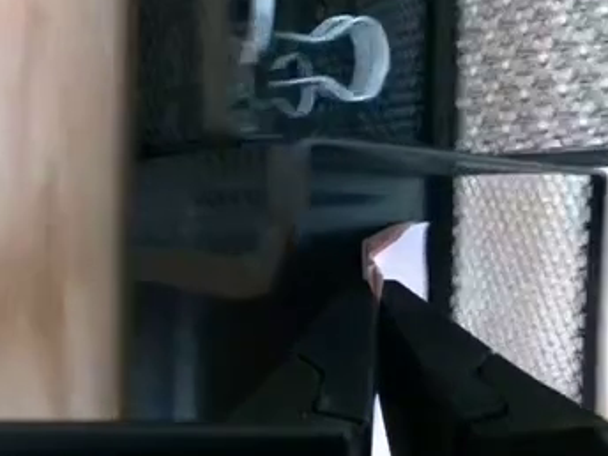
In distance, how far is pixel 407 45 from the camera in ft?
0.421

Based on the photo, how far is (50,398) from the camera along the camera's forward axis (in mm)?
109

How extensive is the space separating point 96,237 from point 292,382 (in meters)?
0.061

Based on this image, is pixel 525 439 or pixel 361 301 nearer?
pixel 525 439

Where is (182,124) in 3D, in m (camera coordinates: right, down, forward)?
(-0.022, -0.019, 0.103)

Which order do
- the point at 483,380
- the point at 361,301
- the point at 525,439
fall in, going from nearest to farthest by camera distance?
1. the point at 525,439
2. the point at 483,380
3. the point at 361,301

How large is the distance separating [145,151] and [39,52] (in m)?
0.025

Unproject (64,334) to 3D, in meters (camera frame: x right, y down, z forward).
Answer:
(-0.045, 0.020, 0.110)

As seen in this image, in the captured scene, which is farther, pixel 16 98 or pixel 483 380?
pixel 16 98

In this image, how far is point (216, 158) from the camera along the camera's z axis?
102 mm

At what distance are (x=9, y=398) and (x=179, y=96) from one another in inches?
2.44

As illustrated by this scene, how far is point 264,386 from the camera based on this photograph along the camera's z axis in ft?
0.221

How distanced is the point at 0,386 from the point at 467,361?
0.081 m

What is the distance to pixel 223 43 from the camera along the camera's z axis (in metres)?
0.099

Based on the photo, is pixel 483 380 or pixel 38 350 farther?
pixel 38 350

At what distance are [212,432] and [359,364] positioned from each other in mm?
38

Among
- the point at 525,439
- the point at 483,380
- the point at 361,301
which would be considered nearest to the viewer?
the point at 525,439

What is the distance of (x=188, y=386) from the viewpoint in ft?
0.371

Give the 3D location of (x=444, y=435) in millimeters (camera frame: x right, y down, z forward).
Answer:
(15, 22, 63)

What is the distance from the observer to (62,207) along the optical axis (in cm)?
10.7

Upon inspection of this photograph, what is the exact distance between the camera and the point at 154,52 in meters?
0.105

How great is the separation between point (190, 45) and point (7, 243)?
47 mm

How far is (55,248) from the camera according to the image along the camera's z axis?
4.21 inches
